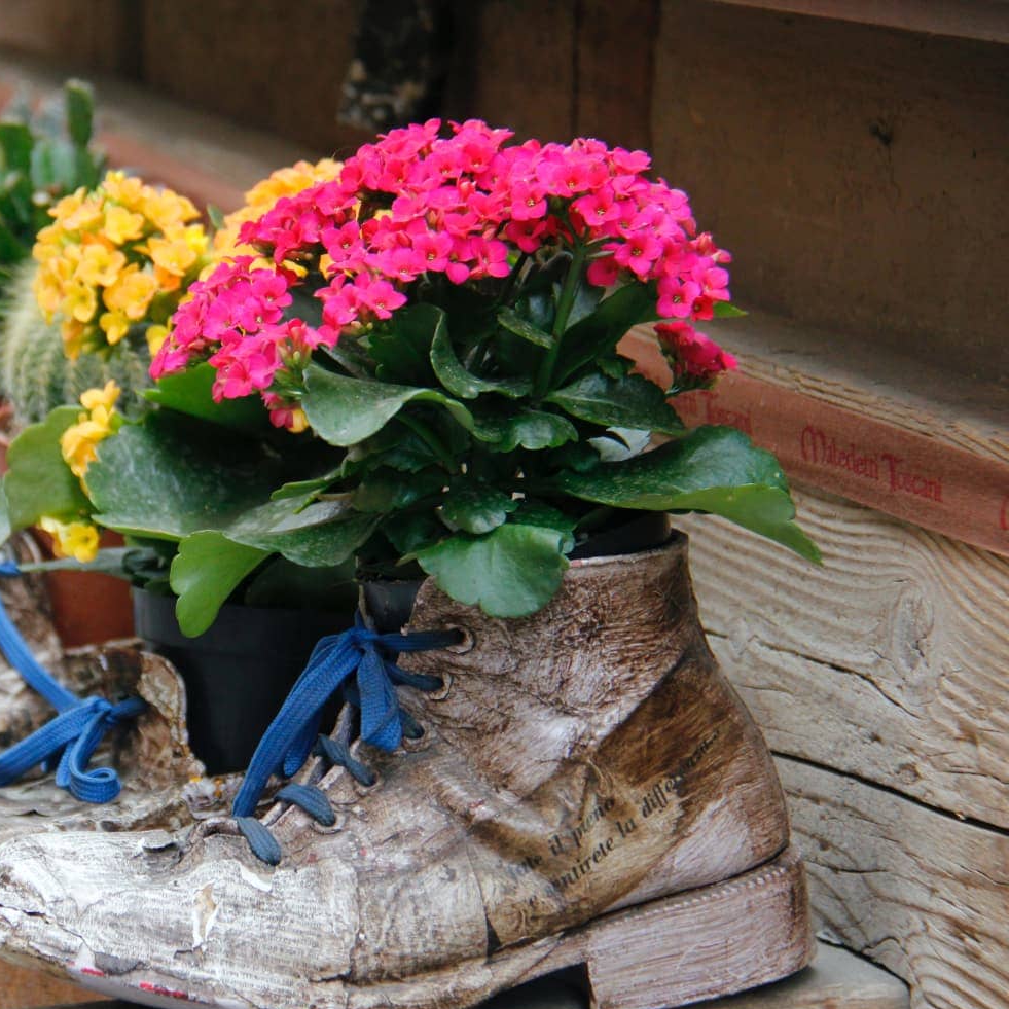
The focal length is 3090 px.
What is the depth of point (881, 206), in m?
1.181
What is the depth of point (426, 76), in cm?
143.8
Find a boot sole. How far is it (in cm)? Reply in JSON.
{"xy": [605, 945], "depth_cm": 103.3}
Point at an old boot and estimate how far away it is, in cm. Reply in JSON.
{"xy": [452, 831], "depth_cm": 100.8}
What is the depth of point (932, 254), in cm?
115.8
